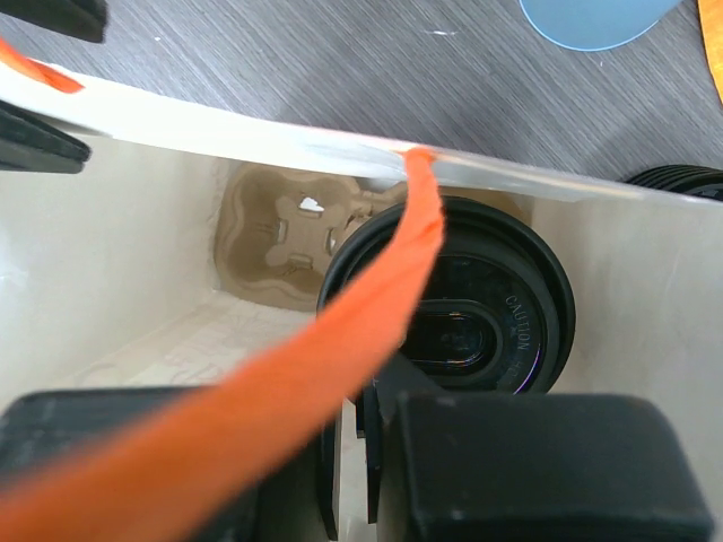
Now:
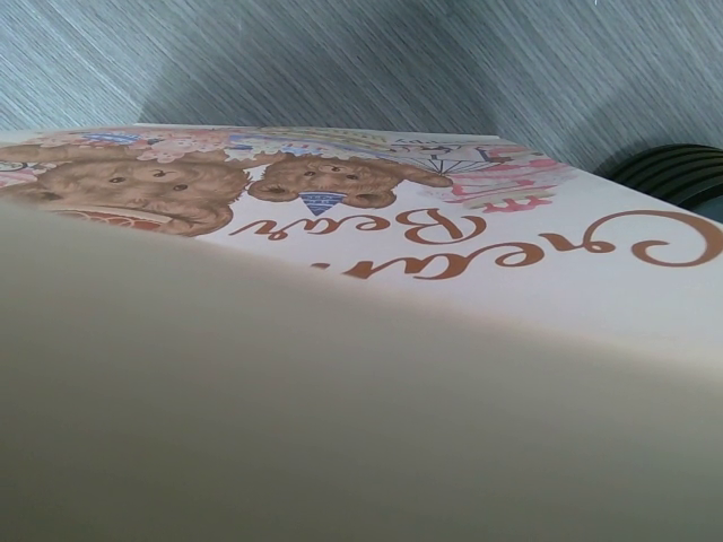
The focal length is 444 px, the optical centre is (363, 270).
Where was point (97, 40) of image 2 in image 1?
[239, 91]
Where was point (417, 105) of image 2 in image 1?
[466, 137]
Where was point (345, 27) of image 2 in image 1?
[414, 82]
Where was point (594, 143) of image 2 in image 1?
[606, 167]
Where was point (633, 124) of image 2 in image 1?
[637, 153]
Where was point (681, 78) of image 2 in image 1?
[673, 118]
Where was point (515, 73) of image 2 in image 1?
[541, 115]
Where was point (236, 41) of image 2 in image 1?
[336, 91]
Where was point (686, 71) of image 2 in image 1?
[676, 113]
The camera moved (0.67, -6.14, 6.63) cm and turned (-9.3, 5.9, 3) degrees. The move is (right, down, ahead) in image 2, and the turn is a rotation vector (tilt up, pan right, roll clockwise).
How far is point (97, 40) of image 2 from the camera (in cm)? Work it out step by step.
In image 1: (239, 91)
Lens distortion: small
With the camera's turn undone = (239, 91) rotated by (9.3, -5.9, -3) degrees = (162, 1)
Parallax in x = 162 - 97 = 65 px
Pixels from centre = 162 - 363 = -201 px
Depth = (focal length × move right - pixels from centre × move ahead) / parallax = (444 × 0.67 - (-201) × 6.63) / 65 = (297.48 - (-1332.63)) / 65 = 1630.11 / 65 = 25.1 cm
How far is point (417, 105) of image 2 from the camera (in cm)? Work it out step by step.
In image 1: (466, 137)
Lens distortion: small
With the camera's turn undone = (466, 137) rotated by (9.3, -5.9, -3) degrees = (415, 53)
Parallax in y = 53 - 105 = -52 px
Pixels from centre = 53 - 270 = -217 px
Depth = (focal length × move down - pixels from centre × move ahead) / parallax = (444 × (-6.14) - (-217) × 6.63) / (-52) = (-2726.16 - (-1438.71)) / (-52) = -1287.45 / (-52) = 24.8 cm
